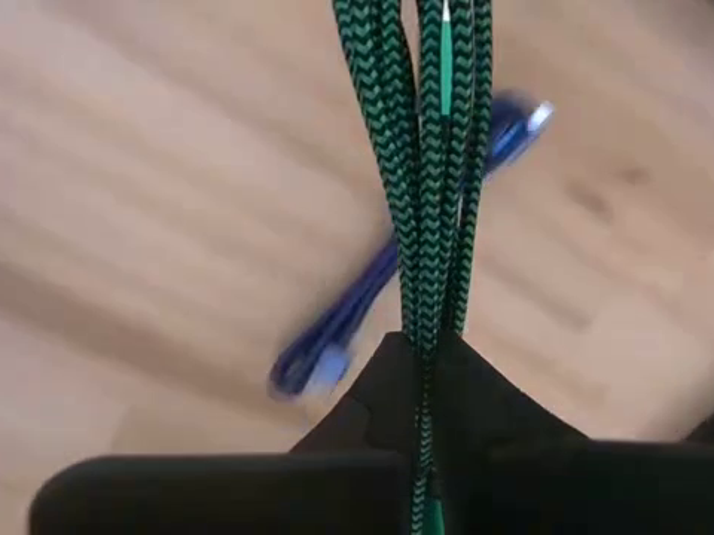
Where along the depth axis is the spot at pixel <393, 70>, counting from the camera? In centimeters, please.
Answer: 8.8 centimeters.
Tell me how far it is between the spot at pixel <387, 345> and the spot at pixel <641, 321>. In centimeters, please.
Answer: 19.6 centimeters.
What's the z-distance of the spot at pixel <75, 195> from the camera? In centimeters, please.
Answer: 21.9 centimeters.
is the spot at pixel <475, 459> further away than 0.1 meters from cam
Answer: No.
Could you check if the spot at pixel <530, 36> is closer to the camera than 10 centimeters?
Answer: No.
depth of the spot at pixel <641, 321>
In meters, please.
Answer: 0.237 meters.
